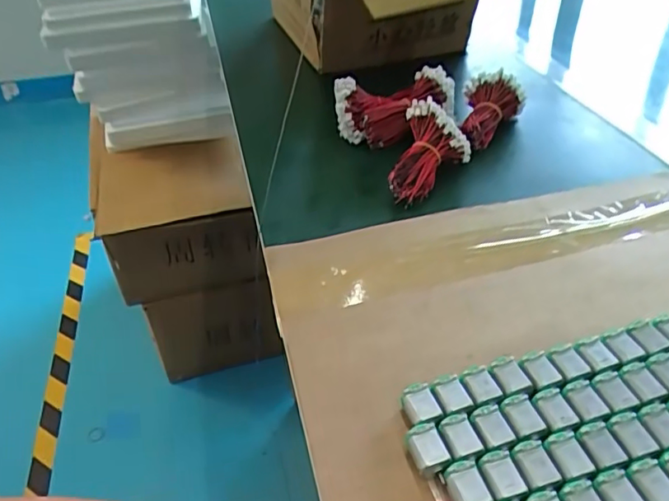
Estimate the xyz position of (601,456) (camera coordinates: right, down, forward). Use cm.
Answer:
(14.3, 11.0, 30.3)

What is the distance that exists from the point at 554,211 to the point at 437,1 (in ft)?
1.071

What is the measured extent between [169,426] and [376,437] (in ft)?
3.632

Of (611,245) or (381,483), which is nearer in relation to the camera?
(381,483)

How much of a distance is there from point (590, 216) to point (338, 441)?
30.2 centimetres

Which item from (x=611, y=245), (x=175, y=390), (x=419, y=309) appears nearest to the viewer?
(x=419, y=309)

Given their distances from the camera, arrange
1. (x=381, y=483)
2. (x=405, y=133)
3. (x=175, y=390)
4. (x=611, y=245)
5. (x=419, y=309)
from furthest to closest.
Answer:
1. (x=175, y=390)
2. (x=405, y=133)
3. (x=611, y=245)
4. (x=419, y=309)
5. (x=381, y=483)

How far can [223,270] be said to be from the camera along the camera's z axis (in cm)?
112.5

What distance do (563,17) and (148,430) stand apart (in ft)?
4.635

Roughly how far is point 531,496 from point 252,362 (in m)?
1.088

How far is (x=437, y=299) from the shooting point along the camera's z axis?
1.369 feet

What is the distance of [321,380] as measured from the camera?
37.0 cm

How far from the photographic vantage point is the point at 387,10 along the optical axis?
609 millimetres

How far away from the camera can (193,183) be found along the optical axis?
1.142 meters

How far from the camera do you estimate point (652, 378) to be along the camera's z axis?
13.29 inches

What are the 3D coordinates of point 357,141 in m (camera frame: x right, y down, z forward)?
(0.025, -0.116, 0.602)

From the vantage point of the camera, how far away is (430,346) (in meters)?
0.385

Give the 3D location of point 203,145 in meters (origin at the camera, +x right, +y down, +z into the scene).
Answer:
(-0.250, -0.201, 1.087)

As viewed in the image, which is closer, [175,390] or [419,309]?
[419,309]

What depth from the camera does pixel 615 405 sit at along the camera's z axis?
0.327m

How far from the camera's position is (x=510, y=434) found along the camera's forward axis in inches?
12.38

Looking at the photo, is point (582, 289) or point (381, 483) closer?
point (381, 483)
